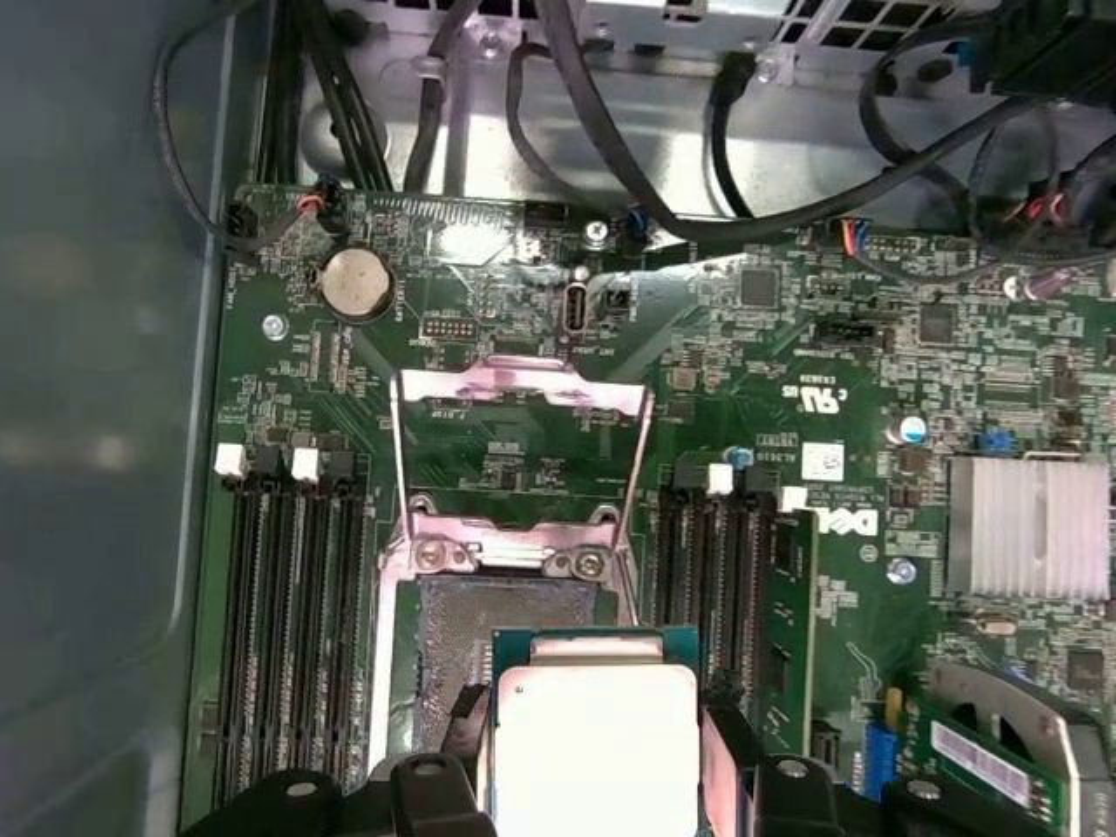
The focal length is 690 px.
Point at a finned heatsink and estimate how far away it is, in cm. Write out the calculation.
Location: (1029, 522)
Edge pixels: (1026, 595), (1031, 461)
Size in pixels = √((1031 − 1026)² + (595 − 461)²) = 134 px
Physical size ≈ 4.0 cm
Depth = focal length × physical size ÷ size in pixels = 690 × 4.0 ÷ 134 = 20.6 cm
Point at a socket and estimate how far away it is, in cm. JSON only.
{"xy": [457, 642], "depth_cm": 20.2}
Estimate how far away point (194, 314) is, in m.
0.195
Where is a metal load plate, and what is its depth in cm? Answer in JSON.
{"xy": [523, 428], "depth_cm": 21.0}
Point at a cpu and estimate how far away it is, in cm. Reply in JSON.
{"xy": [595, 740], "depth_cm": 14.5}
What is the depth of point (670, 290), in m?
0.215
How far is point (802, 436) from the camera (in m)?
0.215
